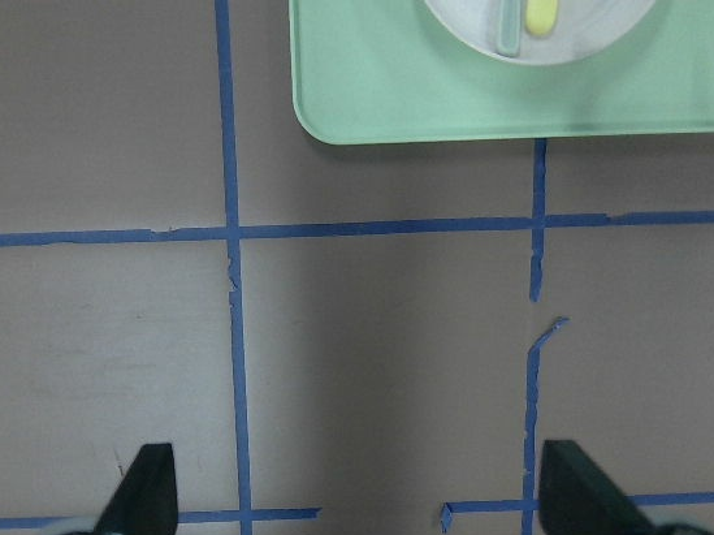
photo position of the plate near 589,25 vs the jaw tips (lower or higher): Higher.
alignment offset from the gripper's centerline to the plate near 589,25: 189 millimeters to the right; 187 millimeters up.
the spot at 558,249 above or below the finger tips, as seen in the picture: Above.
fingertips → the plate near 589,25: 436 millimeters.
